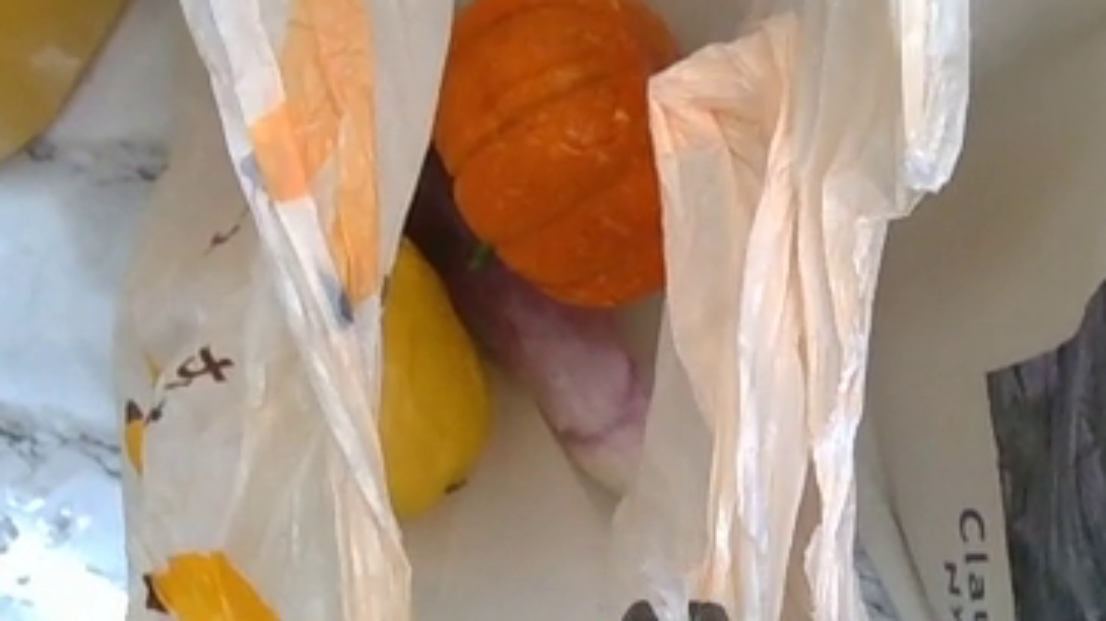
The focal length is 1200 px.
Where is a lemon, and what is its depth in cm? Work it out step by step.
Position in the image: (431, 378)
Edge pixels: (434, 272), (434, 503)
Span in pixels = 503 - 272 = 231 px
True span ≈ 6.0 cm
Distance = focal length × true span / span in pixels = 1200 × 6.0 / 231 = 31.2 cm
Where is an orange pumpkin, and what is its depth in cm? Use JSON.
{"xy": [553, 56], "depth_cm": 26.9}
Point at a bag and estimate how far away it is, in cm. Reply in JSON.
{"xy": [324, 41], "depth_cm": 16.4}
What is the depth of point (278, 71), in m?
0.152
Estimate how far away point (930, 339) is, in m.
0.299
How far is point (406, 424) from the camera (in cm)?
28.7
